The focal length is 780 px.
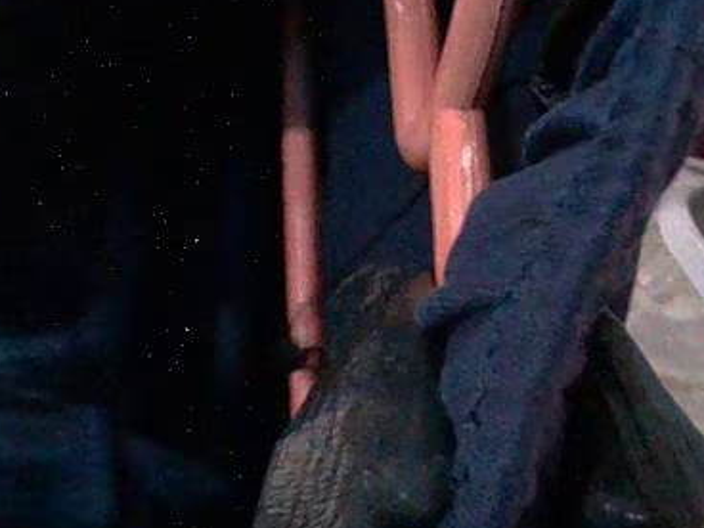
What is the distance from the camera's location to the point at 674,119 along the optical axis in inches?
2.38

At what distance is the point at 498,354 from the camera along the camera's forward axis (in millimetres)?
60

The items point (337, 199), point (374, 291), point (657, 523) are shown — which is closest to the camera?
point (657, 523)

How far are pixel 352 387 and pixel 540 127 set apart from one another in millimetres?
29

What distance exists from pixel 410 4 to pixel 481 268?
51 millimetres

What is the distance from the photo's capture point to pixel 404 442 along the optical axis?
0.060m

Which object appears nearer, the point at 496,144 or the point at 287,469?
the point at 287,469

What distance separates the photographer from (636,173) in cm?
6.0

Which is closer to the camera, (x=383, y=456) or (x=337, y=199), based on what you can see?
(x=383, y=456)

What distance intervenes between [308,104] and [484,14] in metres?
0.046

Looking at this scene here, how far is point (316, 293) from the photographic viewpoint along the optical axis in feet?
0.394

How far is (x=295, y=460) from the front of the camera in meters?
0.061

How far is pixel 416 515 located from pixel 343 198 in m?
0.072

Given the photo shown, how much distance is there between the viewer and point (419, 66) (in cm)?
10.0

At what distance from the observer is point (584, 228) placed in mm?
60

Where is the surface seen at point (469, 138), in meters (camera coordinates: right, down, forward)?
(0.014, -0.015, 0.089)

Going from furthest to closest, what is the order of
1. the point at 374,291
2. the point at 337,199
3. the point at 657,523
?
the point at 337,199 > the point at 374,291 > the point at 657,523

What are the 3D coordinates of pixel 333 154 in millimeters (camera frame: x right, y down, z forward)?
(-3, -18, 125)

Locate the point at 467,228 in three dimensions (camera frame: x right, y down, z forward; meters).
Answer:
(0.011, -0.003, 0.073)

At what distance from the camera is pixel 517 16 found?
8.6cm

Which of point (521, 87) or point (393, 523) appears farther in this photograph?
point (521, 87)
